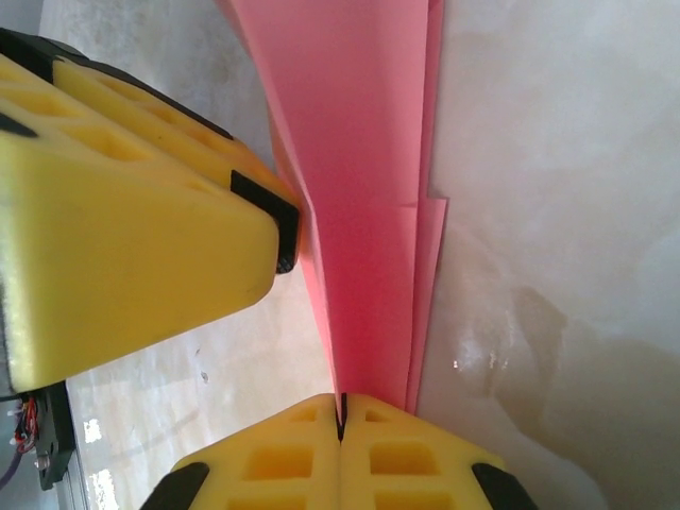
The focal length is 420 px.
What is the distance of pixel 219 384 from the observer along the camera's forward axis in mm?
145

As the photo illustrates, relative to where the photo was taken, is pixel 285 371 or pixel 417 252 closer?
pixel 417 252

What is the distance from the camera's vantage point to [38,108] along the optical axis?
0.211ft

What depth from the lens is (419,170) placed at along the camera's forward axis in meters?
0.09

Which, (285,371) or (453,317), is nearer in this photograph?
(453,317)

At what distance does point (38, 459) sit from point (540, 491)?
36.7 centimetres

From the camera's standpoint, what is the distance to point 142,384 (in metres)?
0.20

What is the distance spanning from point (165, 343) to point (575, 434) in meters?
0.16

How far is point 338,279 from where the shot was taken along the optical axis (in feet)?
0.32

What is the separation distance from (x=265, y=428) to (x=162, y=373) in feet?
0.41

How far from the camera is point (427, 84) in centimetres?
8.5

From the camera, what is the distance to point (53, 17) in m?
0.35

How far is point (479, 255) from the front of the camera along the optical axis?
0.08 metres

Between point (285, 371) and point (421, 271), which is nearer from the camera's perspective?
point (421, 271)

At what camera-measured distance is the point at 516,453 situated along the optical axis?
72 millimetres

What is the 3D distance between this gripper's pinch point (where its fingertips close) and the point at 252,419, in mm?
49

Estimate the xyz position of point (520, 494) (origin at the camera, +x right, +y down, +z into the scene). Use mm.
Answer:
(24, 32, 56)

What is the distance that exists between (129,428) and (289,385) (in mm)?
137

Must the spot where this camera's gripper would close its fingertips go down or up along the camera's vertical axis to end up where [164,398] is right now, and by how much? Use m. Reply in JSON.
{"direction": "down", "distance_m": 0.024}

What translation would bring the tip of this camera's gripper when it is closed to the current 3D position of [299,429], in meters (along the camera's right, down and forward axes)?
(-0.008, -0.005, -0.019)

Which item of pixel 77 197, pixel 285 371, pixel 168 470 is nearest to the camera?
pixel 77 197

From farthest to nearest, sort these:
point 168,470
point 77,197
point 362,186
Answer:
point 168,470, point 362,186, point 77,197

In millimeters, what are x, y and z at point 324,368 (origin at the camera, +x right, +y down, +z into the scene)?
(-4, 28, 107)

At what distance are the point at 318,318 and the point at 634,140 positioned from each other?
2.97 inches

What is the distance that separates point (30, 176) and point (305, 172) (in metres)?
0.06

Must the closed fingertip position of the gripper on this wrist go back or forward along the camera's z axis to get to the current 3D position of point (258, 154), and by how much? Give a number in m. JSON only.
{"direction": "forward", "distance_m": 0.036}

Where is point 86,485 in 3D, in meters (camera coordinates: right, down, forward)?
(-0.160, 0.142, 0.260)
